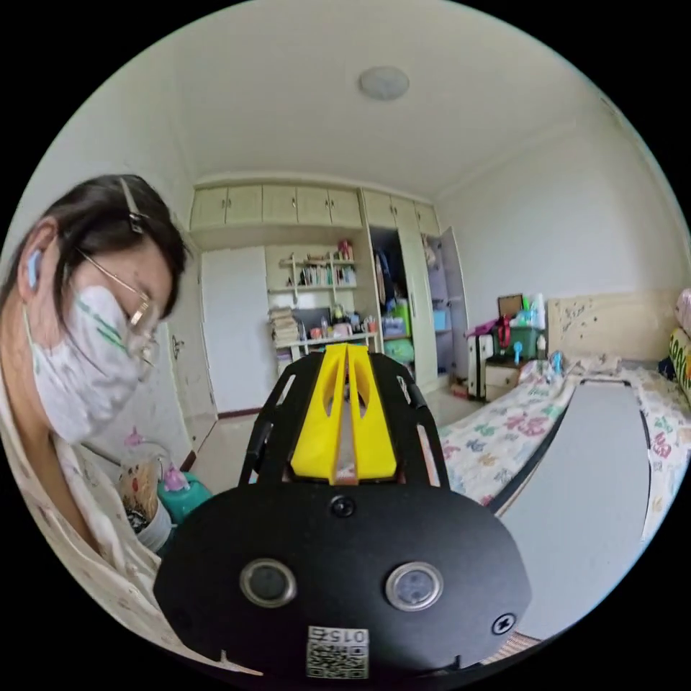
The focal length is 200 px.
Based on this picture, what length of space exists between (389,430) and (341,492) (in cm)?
3.1

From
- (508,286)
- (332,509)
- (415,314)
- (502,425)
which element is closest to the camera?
(332,509)

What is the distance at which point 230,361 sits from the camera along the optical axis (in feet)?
12.360

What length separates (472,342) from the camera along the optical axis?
349.2 centimetres

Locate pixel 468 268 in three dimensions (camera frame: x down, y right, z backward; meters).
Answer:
(-1.825, 2.841, -3.794)

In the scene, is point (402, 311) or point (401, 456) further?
point (402, 311)

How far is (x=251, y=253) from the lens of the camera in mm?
3787

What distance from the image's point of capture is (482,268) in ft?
11.289

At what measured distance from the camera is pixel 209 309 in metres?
3.584

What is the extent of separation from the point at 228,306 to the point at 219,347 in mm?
835

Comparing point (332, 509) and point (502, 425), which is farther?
point (502, 425)

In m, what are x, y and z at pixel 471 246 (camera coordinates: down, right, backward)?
(-2.277, 2.850, -3.560)

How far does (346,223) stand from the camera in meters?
3.582

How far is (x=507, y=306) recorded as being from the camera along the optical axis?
3.067 meters

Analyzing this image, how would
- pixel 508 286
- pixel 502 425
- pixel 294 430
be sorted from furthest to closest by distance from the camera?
pixel 508 286
pixel 502 425
pixel 294 430

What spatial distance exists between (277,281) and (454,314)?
413.6 centimetres

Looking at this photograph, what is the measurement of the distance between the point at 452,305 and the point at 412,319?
1.231 m

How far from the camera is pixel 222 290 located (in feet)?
11.952

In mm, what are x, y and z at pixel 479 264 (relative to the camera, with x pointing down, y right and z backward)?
(-1832, 2939, -3502)

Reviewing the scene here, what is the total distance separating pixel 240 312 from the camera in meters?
3.792

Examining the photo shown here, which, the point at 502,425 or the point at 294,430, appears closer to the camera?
the point at 294,430

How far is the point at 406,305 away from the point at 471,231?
7.539 ft

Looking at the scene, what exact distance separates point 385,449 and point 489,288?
185.24 inches
